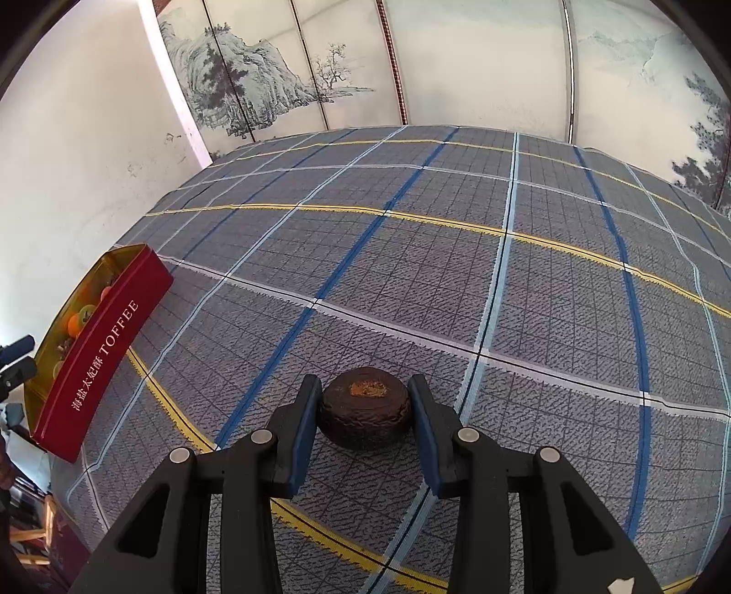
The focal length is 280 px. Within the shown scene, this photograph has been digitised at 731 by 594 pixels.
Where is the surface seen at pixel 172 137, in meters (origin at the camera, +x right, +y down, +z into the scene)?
(-1.255, -1.127, 1.258)

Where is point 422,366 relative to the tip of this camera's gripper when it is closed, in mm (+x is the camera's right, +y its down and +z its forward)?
(28, -8, 7)

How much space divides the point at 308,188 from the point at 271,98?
1.17 m

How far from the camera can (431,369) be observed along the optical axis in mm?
134

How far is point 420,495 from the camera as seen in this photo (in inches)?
3.81

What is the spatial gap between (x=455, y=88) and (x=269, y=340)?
31.92 inches

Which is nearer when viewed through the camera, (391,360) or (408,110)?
(391,360)

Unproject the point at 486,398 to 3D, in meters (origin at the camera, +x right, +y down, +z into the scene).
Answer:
(0.057, 0.041, 0.118)

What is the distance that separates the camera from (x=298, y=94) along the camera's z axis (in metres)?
0.95

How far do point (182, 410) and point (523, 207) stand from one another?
1.009ft

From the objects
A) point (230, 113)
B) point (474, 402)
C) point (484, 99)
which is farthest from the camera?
point (230, 113)

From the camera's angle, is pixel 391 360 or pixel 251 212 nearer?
pixel 391 360

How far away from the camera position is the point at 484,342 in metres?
0.14

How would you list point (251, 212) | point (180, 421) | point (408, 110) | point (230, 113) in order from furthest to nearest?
point (230, 113), point (408, 110), point (251, 212), point (180, 421)

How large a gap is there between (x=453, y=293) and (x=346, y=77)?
3.346ft

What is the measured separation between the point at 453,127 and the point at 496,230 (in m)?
0.34

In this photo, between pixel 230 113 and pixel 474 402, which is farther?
pixel 230 113

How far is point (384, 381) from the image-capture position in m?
0.11

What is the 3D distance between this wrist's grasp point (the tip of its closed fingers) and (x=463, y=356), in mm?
51

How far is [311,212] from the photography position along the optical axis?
0.878 feet

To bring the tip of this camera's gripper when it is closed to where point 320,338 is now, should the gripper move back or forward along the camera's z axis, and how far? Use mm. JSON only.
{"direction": "forward", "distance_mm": 32}

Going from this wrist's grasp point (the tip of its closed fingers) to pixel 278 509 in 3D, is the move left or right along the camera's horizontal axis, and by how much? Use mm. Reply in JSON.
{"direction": "left", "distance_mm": 40}

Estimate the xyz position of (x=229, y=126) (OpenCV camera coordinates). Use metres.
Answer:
(-0.775, -1.055, 1.230)

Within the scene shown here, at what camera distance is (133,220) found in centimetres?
124.5

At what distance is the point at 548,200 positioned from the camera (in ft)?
0.70

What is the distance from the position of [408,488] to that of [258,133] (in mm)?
1616

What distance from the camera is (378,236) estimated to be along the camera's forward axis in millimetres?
215
